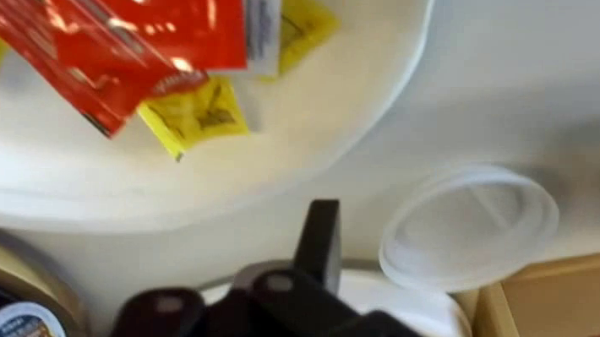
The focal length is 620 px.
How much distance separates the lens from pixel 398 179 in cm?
29.0

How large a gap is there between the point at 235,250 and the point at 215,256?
0.034 feet

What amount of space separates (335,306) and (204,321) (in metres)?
0.02

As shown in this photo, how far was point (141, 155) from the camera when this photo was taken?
25.1 cm

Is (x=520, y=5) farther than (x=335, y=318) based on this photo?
Yes

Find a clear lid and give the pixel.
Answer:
(468,228)

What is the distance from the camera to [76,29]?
169mm

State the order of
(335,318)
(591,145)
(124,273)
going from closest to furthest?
1. (335,318)
2. (591,145)
3. (124,273)

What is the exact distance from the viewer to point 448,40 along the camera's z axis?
0.754 feet

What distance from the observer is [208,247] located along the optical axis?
31.3 cm

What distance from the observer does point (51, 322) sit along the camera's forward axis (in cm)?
28.6

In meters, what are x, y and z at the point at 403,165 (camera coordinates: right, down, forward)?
(0.048, -0.002, 0.282)

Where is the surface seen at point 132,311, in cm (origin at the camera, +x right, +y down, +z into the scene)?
(-2.8, 2.4, 11.0)

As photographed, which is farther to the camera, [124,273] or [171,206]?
[124,273]

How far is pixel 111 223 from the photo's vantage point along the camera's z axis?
0.26 metres

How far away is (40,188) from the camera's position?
9.79 inches

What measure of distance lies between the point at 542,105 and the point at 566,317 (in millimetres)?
144

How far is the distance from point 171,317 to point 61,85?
0.10 m
